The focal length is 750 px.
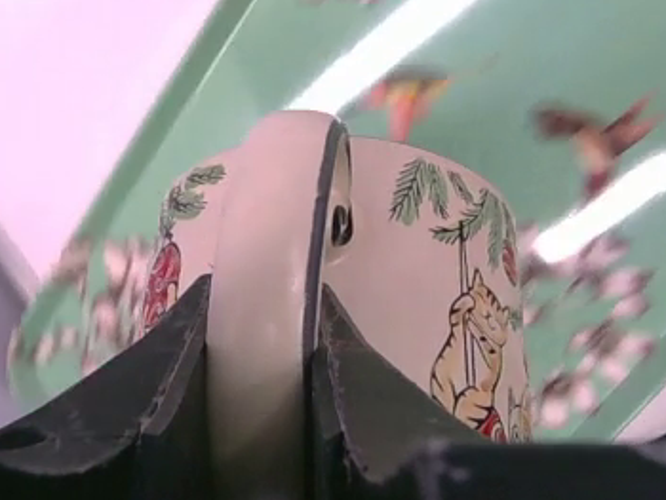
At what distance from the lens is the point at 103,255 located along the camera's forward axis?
445 millimetres

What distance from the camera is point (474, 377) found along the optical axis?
16.2 centimetres

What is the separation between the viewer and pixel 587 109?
1.261 ft

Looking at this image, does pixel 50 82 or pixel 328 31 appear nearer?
pixel 328 31

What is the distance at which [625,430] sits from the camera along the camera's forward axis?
1.392ft

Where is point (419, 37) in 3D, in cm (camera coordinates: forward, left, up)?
(38.8, -4.5, 11.1)

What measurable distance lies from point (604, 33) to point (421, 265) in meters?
0.265

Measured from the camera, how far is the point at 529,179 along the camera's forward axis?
0.397 m

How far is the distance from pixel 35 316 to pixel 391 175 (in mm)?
347

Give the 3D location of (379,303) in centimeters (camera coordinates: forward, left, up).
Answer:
(15.6, -0.9, -1.1)

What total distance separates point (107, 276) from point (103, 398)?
37.8 centimetres

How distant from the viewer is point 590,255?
1.317ft

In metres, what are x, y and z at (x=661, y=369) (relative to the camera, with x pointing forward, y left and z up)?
(0.410, -0.174, -0.063)

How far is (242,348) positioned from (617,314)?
13.49 inches

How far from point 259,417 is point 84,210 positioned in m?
0.391

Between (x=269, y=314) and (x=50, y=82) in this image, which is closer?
(x=269, y=314)

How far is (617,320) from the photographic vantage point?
408 millimetres

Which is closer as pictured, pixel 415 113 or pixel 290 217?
pixel 290 217

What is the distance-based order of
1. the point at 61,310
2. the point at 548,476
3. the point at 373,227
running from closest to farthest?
the point at 548,476 → the point at 373,227 → the point at 61,310

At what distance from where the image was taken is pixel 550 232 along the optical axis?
402mm

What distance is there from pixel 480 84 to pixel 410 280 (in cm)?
25.3

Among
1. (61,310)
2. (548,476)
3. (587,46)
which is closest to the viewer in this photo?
(548,476)

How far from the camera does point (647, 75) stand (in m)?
0.377
